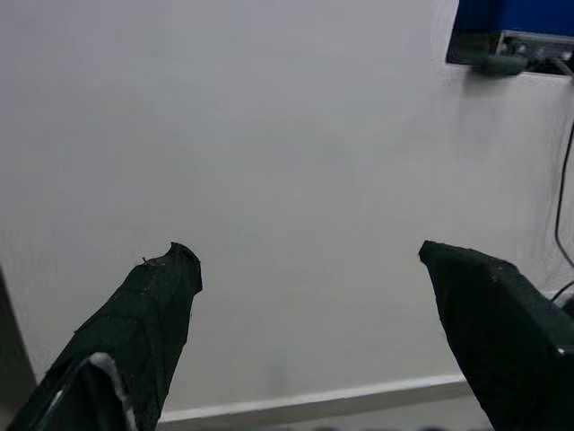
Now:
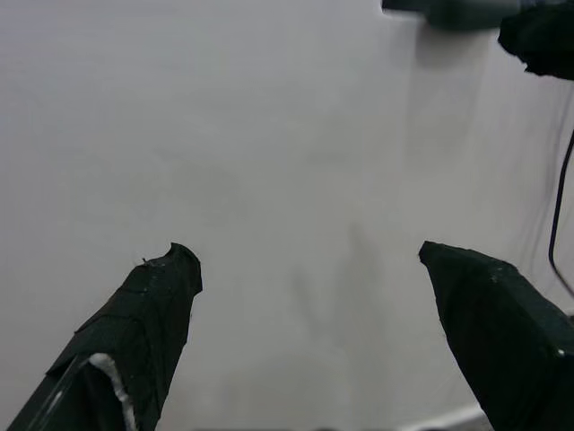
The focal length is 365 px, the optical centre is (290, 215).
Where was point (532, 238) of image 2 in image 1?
[541, 222]
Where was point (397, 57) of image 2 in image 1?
[450, 92]
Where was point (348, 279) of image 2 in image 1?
[405, 236]
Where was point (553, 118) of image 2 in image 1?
[556, 135]
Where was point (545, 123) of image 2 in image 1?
[550, 138]
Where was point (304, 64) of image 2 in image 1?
[394, 93]
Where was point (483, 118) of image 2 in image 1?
[505, 132]
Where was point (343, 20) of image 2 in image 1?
[419, 70]
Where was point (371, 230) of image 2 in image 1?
[424, 202]
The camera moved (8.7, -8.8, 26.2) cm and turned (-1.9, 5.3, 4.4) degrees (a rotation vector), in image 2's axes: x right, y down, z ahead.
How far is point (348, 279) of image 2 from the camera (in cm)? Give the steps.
Same point in image 1: (405, 236)
Lens distortion: small
Corrected for the turn = (405, 236) rotated by (1.9, -5.3, -4.4) degrees = (370, 216)
Parallax in y = 216 − 279 = -63 px
Pixels from centre = 216 − 215 = 1 px
Depth = (focal length × move down − pixels from centre × move ahead) ÷ parallax = (365 × (-8.8) − 1 × 26.2) ÷ (-63) = (-3212 − 26.2) ÷ (-63) = -3238.2 ÷ (-63) = 51.4 cm
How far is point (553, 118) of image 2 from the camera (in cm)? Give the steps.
Same point in image 1: (556, 135)
Lens distortion: small
Corrected for the turn = (556, 135) rotated by (1.9, -5.3, -4.4) degrees = (503, 109)
Parallax in x = 503 − 553 = -50 px
Pixels from centre = 503 − 290 = 213 px
Depth = (focal length × move right − pixels from centre × move ahead) ÷ parallax = (365 × 8.7 − 213 × 26.2) ÷ (-50) = (3175.5 − 5580.6) ÷ (-50) = -2405.1 ÷ (-50) = 48.1 cm
